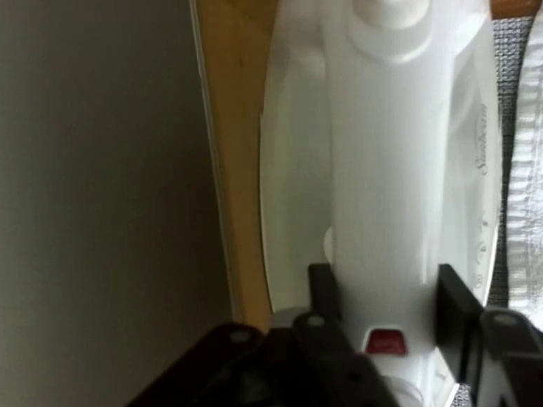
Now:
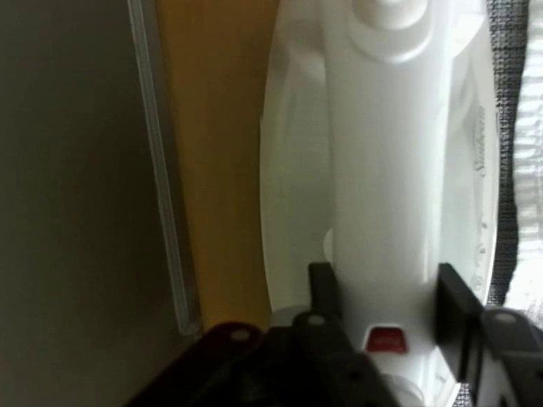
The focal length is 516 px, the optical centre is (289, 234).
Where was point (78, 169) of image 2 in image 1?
[148, 196]
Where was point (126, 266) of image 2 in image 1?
[189, 279]
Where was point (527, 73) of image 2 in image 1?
[515, 158]
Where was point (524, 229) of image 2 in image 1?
[514, 289]
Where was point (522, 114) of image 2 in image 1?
[512, 191]
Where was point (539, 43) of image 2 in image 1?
[525, 134]
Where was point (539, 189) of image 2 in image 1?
[527, 255]
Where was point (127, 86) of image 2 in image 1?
[191, 117]
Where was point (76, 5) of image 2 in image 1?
[148, 50]
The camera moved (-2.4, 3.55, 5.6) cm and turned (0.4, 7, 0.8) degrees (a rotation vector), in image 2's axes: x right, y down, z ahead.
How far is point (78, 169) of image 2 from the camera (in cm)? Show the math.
In image 1: (148, 196)
Lens distortion: small
Without the rotation = (148, 196) rotated by (-0.4, -7, -0.8) degrees = (77, 201)
Parallax in y = 201 − 169 = 32 px
Pixels from centre = 201 − 234 = -33 px
Depth = (focal length × move down − pixels from centre × move ahead) / parallax = (516 × 3.55 − (-33) × 5.6) / 32 = (1831.8 − (-184.8)) / 32 = 2016.6 / 32 = 63.0 cm
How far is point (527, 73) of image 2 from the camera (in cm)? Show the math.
In image 1: (515, 158)
Lens distortion: small
Without the rotation = (515, 158) rotated by (-0.4, -7, -0.8) degrees = (442, 162)
Parallax in y = 162 − 73 = 89 px
Pixels from centre = 162 − 234 = -72 px
Depth = (focal length × move down − pixels from centre × move ahead) / parallax = (516 × 3.55 − (-72) × 5.6) / 89 = (1831.8 − (-403.2)) / 89 = 2235 / 89 = 25.1 cm
